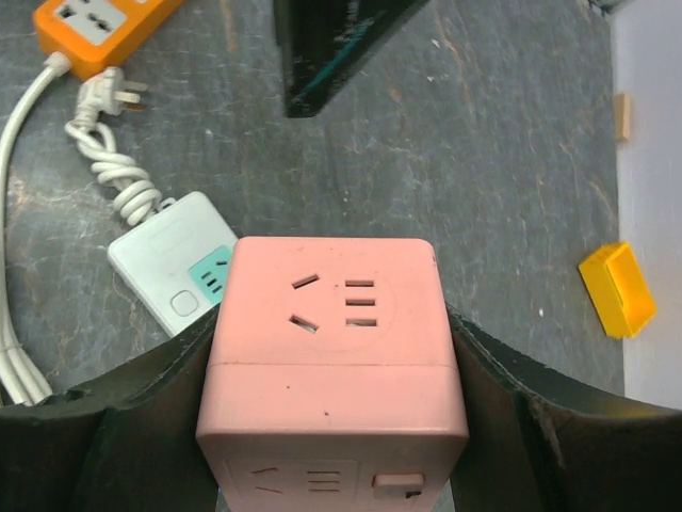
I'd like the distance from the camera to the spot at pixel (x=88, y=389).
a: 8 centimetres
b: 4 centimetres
a
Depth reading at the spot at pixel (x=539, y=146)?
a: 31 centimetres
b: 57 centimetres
b
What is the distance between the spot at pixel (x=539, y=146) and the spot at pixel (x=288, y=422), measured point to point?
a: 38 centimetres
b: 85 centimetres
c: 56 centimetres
c
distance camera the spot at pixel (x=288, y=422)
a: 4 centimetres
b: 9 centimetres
b
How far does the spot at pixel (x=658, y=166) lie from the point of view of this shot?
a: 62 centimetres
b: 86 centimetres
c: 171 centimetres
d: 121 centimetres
a
